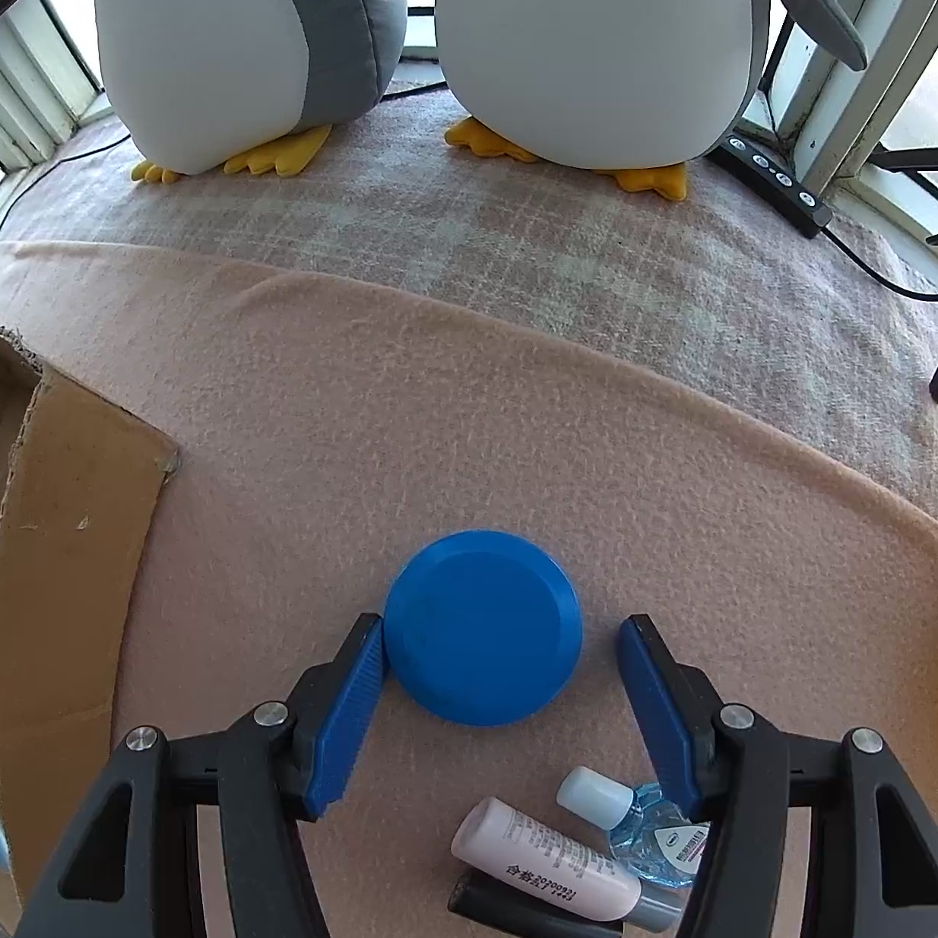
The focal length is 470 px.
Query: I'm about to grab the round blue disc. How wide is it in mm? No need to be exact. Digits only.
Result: 48
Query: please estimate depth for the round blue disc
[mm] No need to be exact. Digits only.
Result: 108
